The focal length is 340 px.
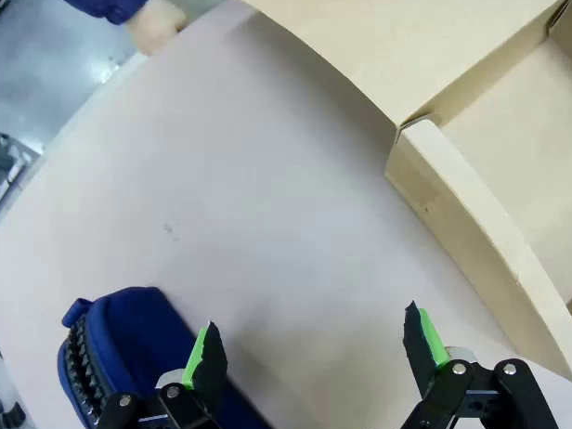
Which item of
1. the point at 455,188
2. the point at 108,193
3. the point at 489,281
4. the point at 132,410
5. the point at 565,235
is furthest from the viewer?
the point at 108,193

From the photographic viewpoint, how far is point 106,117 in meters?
0.297

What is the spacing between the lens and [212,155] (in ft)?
0.883

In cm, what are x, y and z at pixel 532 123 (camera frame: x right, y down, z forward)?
(21.0, -7.8, 22.5)

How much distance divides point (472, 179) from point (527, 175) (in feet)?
0.422

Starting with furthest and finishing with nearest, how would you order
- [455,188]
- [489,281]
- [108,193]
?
1. [108,193]
2. [489,281]
3. [455,188]

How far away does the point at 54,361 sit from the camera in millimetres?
268

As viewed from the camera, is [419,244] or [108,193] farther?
[108,193]

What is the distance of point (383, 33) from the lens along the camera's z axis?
0.173 metres

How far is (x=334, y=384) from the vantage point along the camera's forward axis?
0.225 metres

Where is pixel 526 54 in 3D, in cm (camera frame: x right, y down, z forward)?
(21.4, -14.4, 22.1)

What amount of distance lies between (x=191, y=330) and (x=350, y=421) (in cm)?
14.3

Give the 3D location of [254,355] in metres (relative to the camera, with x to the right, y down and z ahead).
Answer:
(-0.024, 0.106, 0.238)

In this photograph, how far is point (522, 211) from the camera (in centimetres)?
21.8

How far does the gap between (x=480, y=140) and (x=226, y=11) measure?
26.7cm

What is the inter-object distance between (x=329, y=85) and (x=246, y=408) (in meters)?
0.265

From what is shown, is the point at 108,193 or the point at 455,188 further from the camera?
the point at 108,193

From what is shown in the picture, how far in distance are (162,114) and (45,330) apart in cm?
25.5

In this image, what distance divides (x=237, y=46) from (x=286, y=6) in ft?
0.328

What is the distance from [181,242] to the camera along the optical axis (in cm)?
26.2

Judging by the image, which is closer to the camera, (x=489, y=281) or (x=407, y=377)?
(x=489, y=281)

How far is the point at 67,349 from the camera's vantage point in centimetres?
17.4

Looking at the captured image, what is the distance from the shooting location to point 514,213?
0.719ft
